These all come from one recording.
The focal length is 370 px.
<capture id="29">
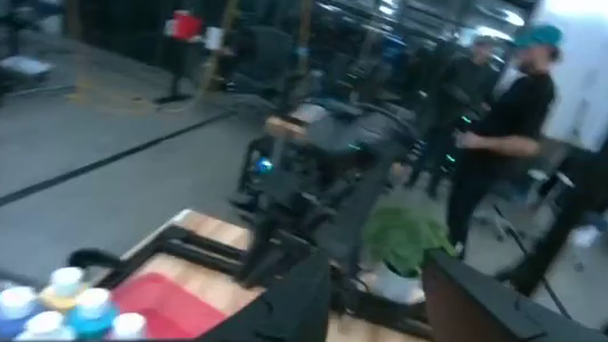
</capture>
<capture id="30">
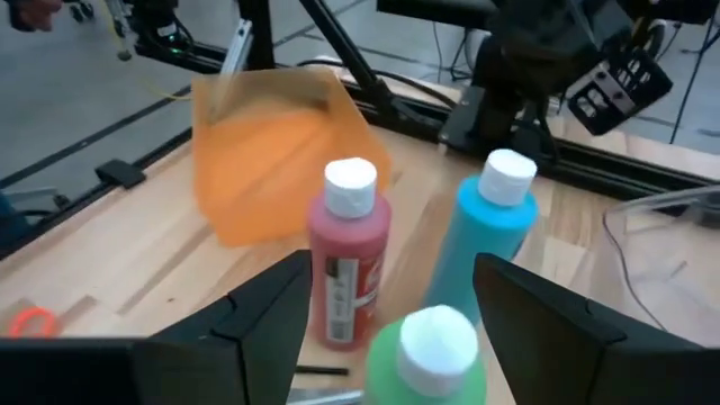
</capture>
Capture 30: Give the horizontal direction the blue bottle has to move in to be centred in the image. Left
